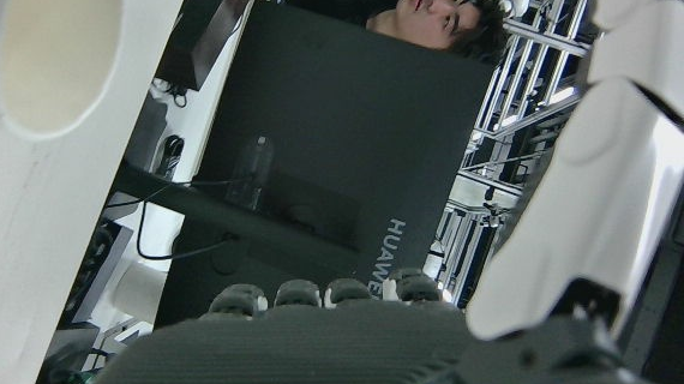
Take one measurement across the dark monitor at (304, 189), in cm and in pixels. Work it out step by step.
Physical size ≈ 31.2 cm
Edges: (203, 158), (436, 230)
Size in the image = √((436 − 203)² + (230 − 158)²) = 244 px
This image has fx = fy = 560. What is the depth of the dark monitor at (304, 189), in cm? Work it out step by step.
Depth = focal length × physical size / size in the image = 560 × 31.2 / 244 = 71.6 cm
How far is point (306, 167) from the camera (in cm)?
70.7
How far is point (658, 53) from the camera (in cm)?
8.7
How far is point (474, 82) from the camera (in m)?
0.667
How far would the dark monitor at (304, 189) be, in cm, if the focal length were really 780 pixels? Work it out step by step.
Depth = focal length × physical size / size in the image = 780 × 31.2 / 244 = 99.7 cm
